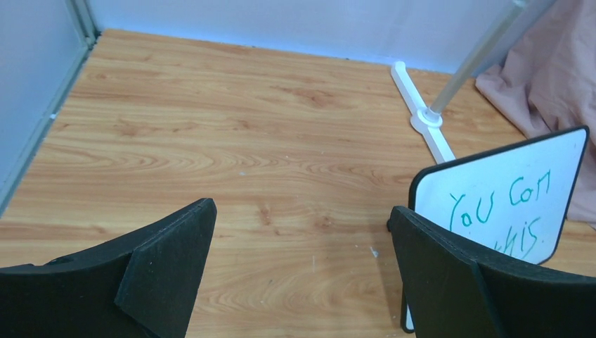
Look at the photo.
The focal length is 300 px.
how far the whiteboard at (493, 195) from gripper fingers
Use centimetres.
29.1 cm
